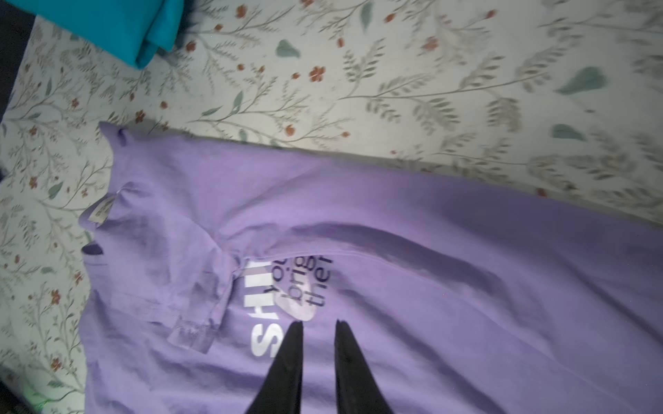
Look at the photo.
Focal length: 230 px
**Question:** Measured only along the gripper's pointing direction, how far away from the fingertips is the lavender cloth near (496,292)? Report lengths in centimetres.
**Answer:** 6.9 cm

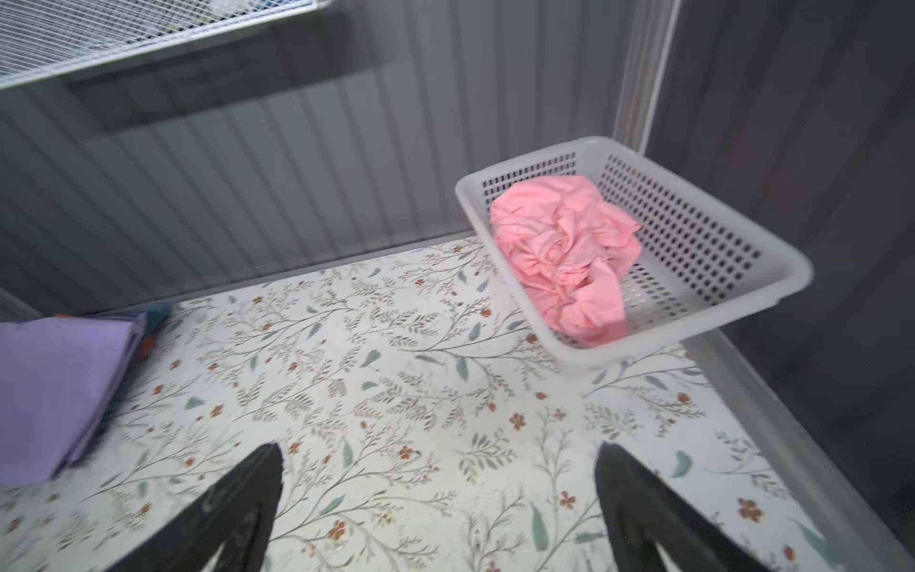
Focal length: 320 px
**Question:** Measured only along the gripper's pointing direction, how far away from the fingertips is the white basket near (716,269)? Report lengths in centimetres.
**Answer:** 27.1 cm

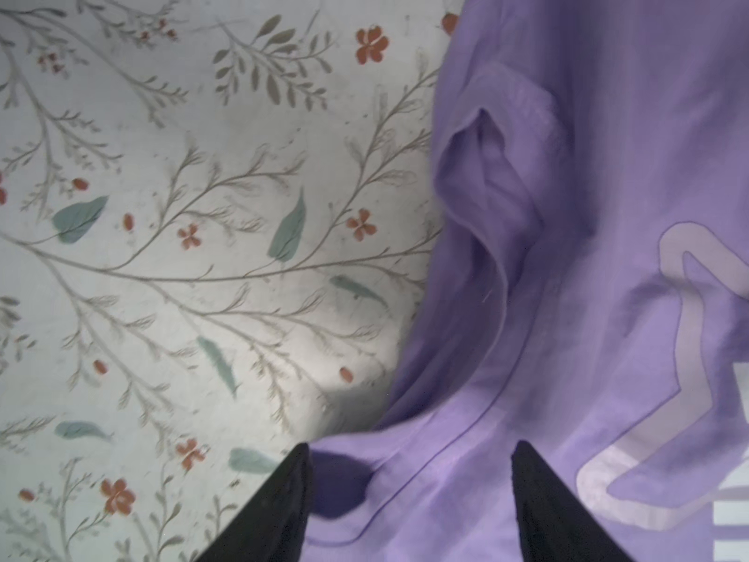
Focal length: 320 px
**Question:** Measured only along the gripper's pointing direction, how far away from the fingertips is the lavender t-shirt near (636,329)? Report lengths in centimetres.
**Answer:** 4.8 cm

